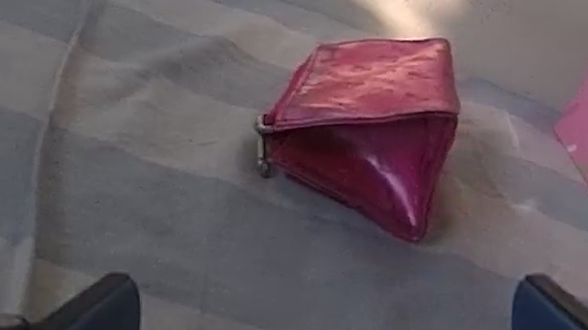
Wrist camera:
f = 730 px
**Question:** Is the width of the red pouch above 3.7 cm?
**Answer:** yep

